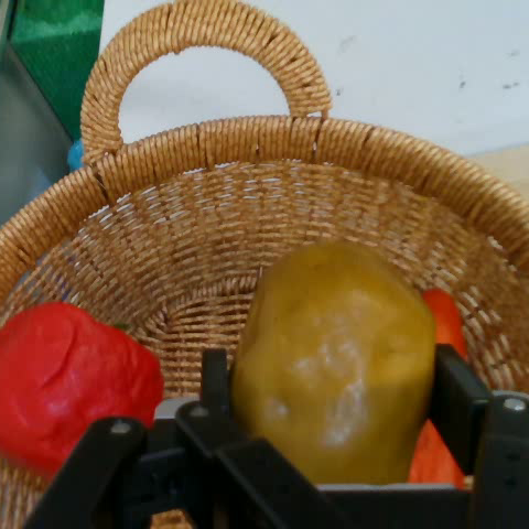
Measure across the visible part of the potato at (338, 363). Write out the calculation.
Actual span ≈ 4.7 cm
Opposite edges: (238, 347), (432, 379)
Span in the image = sqrt((432 - 238)^2 + (379 - 347)^2) = 197 px
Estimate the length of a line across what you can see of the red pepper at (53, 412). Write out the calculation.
Actual span ≈ 6.1 cm
Opposite edges: (24, 468), (101, 322)
Span in the image = sqrt((101 - 24)^2 + (468 - 322)^2) = 165 px
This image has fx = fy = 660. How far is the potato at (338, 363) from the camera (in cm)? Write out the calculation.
Depth = focal length * actual span / span in the image = 660 * 4.7 / 197 = 15.7 cm
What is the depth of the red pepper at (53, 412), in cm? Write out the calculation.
Depth = focal length * actual span / span in the image = 660 * 6.1 / 165 = 24.4 cm
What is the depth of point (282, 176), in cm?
29.9
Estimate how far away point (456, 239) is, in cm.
27.0
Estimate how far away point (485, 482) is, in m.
0.11
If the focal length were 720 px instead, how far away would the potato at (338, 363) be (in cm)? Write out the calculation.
Depth = focal length * actual span / span in the image = 720 * 4.7 / 197 = 17.2 cm
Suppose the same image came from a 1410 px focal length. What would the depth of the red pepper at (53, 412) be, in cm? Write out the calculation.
Depth = focal length * actual span / span in the image = 1410 * 6.1 / 165 = 52.1 cm
